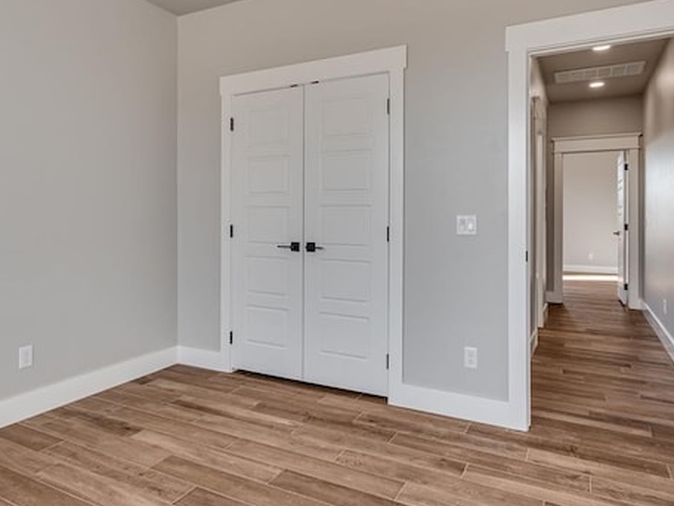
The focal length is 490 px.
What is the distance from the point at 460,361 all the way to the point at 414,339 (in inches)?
11.9

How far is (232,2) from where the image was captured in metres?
3.57

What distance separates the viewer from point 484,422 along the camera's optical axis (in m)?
2.89

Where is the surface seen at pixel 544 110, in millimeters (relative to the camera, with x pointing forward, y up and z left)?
(5776, 1706, -2466)

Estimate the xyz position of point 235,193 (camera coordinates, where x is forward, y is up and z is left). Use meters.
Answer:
(3.68, 0.46, 0.77)

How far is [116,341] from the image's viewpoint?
3.50m

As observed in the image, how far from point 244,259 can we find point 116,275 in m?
0.91

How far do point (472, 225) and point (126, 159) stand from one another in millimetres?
2450

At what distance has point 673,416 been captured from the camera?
119 inches

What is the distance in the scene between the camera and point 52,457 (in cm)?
246

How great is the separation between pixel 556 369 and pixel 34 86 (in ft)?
13.7

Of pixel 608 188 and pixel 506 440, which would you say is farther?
pixel 608 188

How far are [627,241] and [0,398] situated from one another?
7.19 meters

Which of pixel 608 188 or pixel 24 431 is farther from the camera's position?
pixel 608 188

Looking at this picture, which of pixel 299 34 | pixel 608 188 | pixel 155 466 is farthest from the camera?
pixel 608 188

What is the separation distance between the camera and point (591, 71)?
5.03 m

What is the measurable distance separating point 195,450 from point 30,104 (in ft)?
7.22

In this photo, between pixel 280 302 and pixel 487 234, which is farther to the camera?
pixel 280 302

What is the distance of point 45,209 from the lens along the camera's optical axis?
295cm

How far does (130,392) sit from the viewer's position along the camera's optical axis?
337cm

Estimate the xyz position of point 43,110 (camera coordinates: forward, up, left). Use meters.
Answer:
(2.90, 0.87, 1.79)

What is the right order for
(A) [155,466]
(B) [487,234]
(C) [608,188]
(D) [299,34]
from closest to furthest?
(A) [155,466]
(B) [487,234]
(D) [299,34]
(C) [608,188]

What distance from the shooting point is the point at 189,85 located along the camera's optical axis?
3.83 m
